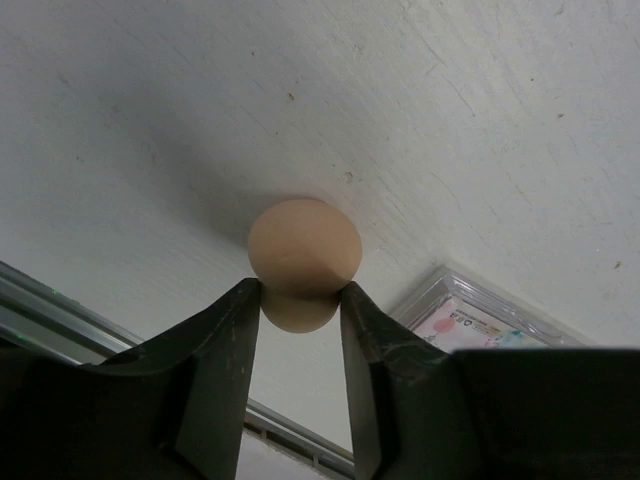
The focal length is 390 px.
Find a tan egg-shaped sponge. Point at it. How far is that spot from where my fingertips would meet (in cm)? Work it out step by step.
Where the fingertips would meet: at (298, 288), depth: about 14.9 cm
Tan egg-shaped sponge: at (303, 262), depth: about 12.7 cm
Ahead = object depth - fingertip depth = 12.7 - 14.9 = -2.2 cm
Right of the fingertips: about 0.2 cm
Down from the fingertips: about -1.1 cm
Total distance = sqrt(ahead^2 + right^2 + down^2) = sqrt((-2.2)^2 + 0.2^2 + (-1.1)^2) = 2.5 cm
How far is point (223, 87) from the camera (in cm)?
12.5
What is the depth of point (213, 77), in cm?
12.3
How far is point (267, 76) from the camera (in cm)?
12.3
